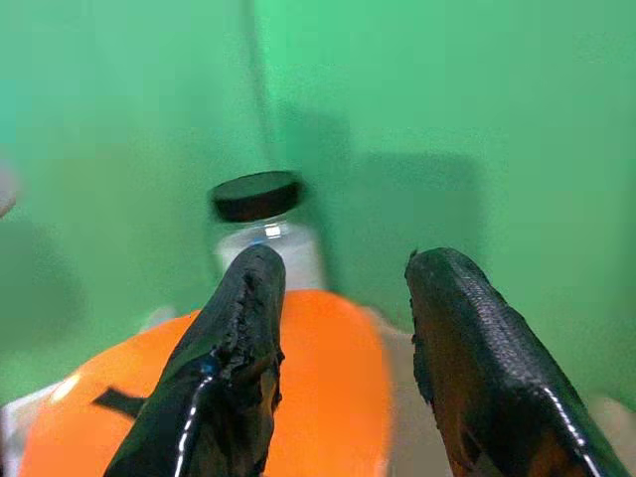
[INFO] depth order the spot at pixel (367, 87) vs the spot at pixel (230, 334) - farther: the spot at pixel (367, 87)
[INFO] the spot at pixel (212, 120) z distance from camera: 44.0 centimetres
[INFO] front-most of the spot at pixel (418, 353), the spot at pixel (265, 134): the spot at pixel (418, 353)
